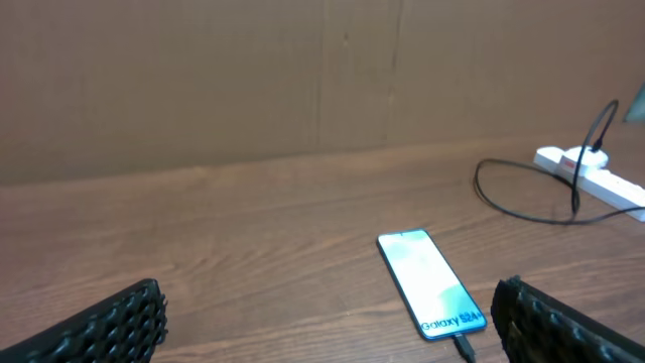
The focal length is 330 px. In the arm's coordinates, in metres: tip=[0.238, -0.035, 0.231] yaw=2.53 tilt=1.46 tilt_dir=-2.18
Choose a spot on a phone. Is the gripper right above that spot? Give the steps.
Phone: pixel (444, 311)
Going straight down, the gripper lands: below the image
Error right in the image ≈ 0.141 m
Error up in the image ≈ 0.168 m
Image right, in the arm's axes = (cos(yaw), sin(yaw)) = (cos(2.53), sin(2.53)) = (-0.819, 0.574)
Image up, in the arm's axes = (-sin(yaw), cos(yaw)) = (-0.574, -0.819)
Move = error right × image right + error up × image up = 0.141 × (-0.819, 0.574) + 0.168 × (-0.574, -0.819) = (-0.212, -0.057) m
Goal = tip + move = (0.238, -0.035) + (-0.212, -0.057) = (0.026, -0.092) m
Length of the move = √((-0.212)² + (-0.057)²) = 0.220 m
Lined up (within 0.02 m)? 0.220 ≥ 0.02, so no
